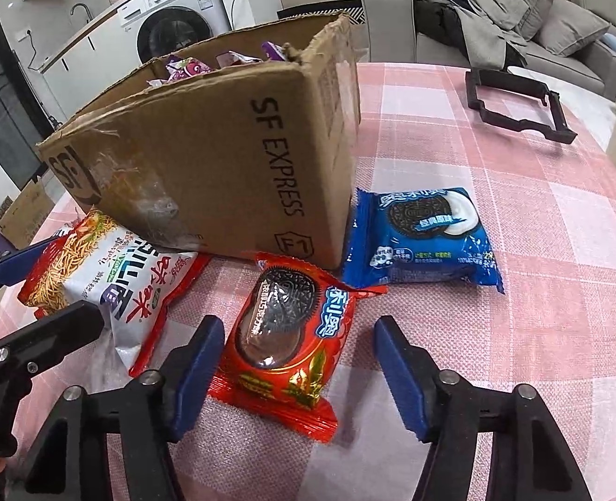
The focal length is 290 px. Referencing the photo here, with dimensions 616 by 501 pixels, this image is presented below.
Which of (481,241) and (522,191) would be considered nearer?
(481,241)

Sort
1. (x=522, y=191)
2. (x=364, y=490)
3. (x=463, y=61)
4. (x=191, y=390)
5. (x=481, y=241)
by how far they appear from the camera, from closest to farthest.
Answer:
(x=191, y=390)
(x=364, y=490)
(x=481, y=241)
(x=522, y=191)
(x=463, y=61)

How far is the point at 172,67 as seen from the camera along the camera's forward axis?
0.662ft

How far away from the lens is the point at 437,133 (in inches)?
9.53

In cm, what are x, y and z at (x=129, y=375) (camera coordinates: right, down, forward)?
(-10.5, 7.4, 13.3)

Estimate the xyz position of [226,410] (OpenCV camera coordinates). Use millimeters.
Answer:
(-43, 86, 132)

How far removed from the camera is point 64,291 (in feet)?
0.40

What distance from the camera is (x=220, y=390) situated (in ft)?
0.41

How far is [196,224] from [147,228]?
0.05m

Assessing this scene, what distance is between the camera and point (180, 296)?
0.589ft

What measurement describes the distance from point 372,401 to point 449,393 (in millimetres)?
72

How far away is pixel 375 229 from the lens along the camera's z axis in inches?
6.19

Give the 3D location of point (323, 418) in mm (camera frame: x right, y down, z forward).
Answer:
(7, 74, 111)

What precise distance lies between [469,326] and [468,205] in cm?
6.9

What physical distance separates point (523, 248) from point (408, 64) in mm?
364

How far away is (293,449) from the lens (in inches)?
4.56

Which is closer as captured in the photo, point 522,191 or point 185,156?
point 185,156

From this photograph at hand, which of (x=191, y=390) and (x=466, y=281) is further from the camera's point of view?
(x=466, y=281)

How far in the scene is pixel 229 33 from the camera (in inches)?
8.07

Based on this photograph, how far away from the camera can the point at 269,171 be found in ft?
0.37

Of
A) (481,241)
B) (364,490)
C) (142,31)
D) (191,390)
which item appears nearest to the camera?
(191,390)

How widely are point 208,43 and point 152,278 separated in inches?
9.09

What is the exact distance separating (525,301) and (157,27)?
7.525ft
